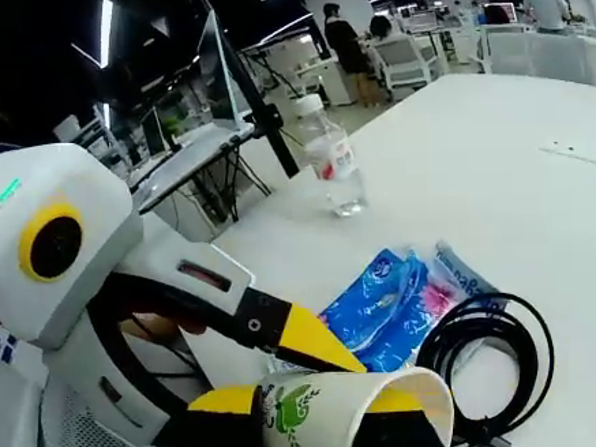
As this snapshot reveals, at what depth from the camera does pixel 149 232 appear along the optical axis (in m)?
0.123

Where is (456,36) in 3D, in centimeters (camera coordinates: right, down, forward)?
(284.5, -354.8, 385.9)

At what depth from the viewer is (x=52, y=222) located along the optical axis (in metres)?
0.063

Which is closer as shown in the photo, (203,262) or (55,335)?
(55,335)

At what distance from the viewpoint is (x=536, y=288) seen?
19.5 centimetres

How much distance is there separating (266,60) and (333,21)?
6.952 feet

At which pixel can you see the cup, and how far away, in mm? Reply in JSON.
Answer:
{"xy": [355, 417], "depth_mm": 68}

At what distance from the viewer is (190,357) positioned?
31.7 centimetres

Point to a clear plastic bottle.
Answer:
(332,162)

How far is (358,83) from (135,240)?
12.522 ft

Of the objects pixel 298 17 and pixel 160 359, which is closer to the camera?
pixel 160 359

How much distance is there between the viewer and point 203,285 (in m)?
0.119

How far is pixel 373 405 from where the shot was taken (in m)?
0.077

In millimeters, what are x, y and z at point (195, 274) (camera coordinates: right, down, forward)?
(-47, 22, 124)

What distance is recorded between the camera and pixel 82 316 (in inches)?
3.59

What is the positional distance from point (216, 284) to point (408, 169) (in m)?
0.414

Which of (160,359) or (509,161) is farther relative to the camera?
(509,161)

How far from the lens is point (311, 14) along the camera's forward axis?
4286 mm

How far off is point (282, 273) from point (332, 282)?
78 millimetres
